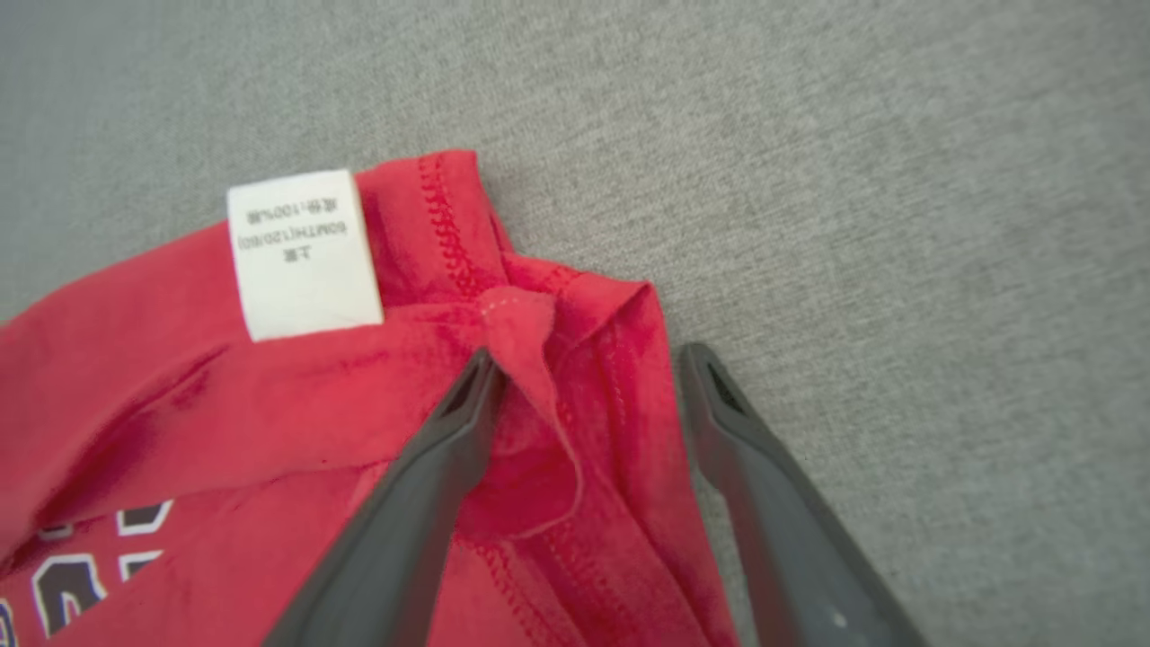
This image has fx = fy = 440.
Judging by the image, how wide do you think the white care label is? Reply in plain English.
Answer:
The span of the white care label from edge to edge is 0.029 m.
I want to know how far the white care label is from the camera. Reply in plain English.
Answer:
The white care label appears at a camera distance of 0.094 m.
